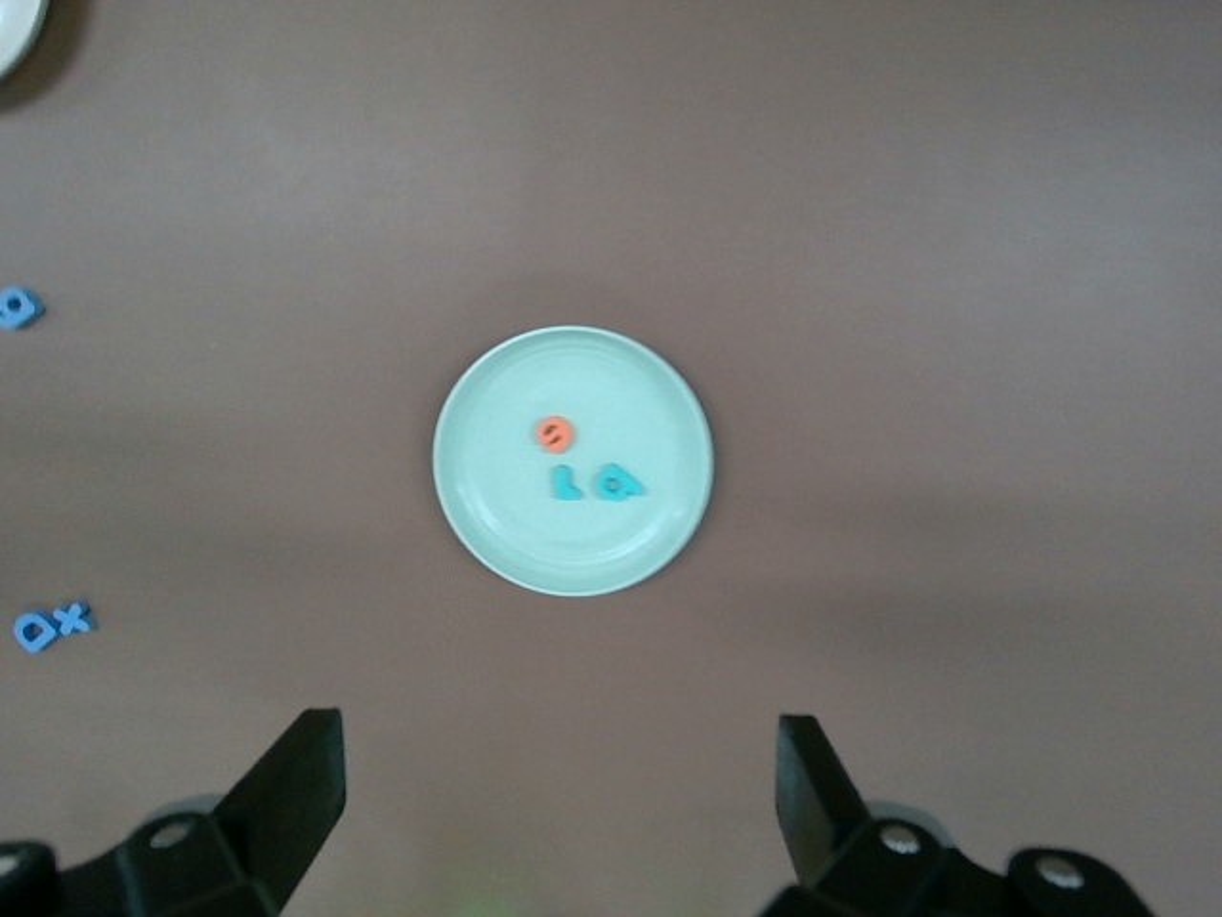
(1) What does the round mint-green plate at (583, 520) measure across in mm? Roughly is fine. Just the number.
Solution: 199
